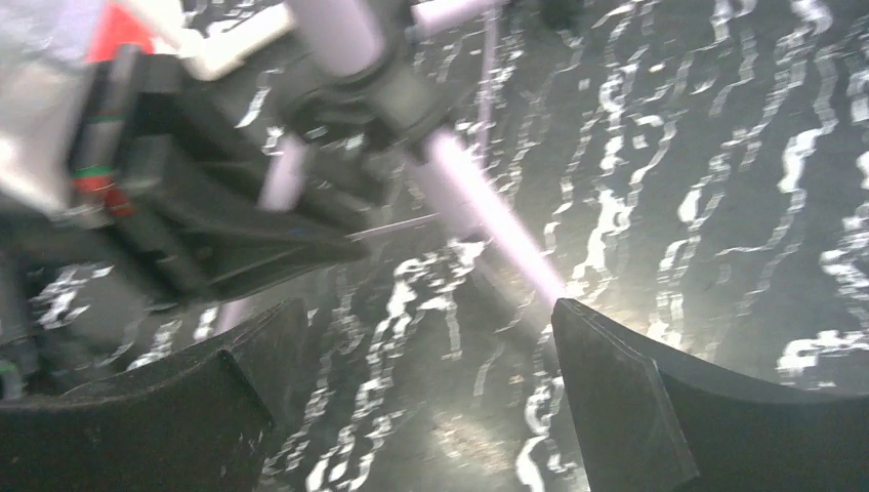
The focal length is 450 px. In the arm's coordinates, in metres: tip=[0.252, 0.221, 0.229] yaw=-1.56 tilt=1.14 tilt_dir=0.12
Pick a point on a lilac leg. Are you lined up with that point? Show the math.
Lilac leg: at (492, 221)
Going straight down, the gripper lands at: (486, 338)
Gap right in the picture: about 0.027 m
Gap up in the picture: about 0.030 m
Picture right, in the arm's axes = (cos(yaw), sin(yaw)) = (cos(-1.56), sin(-1.56)) = (0.011, -1.000)
Picture up, in the arm's axes = (-sin(yaw), cos(yaw)) = (1.000, 0.011)
Move = gap right * picture right + gap up * picture up = 0.027 * (0.011, -1.000) + 0.030 * (1.000, 0.011) = (0.030, -0.027) m
Target = tip + move = (0.252, 0.221) + (0.030, -0.027) = (0.282, 0.194) m
Distance to move = sqrt(0.030^2 + (-0.027)^2) = 0.040 m
Lined up (within 0.02 m)? 0.040 >= 0.02, so no
